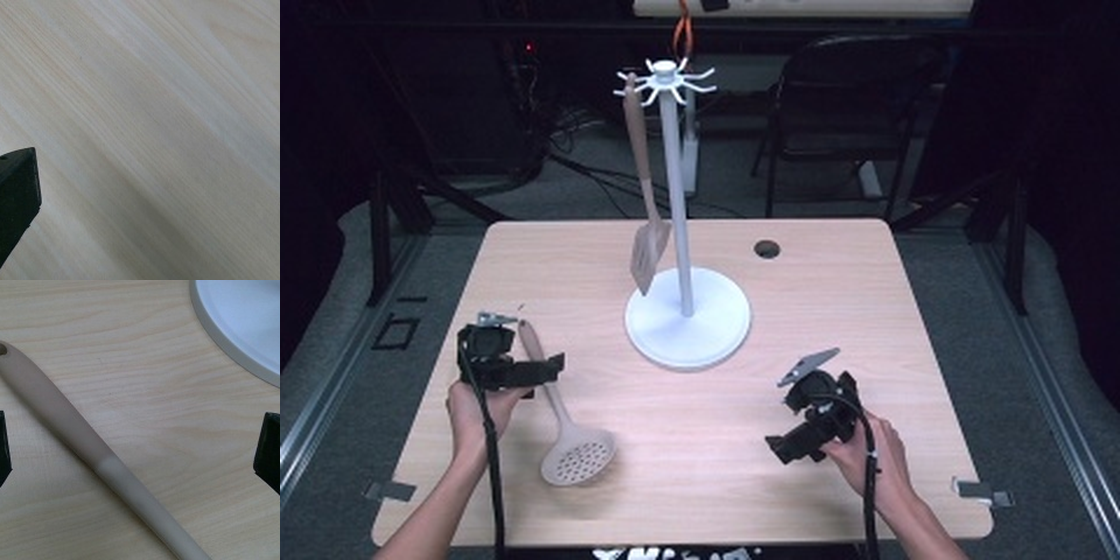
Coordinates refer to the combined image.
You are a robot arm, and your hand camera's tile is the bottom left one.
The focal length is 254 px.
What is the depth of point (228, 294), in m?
0.23
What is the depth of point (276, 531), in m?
0.16
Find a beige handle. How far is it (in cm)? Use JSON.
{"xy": [66, 425], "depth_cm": 15.7}
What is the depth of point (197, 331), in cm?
22.2
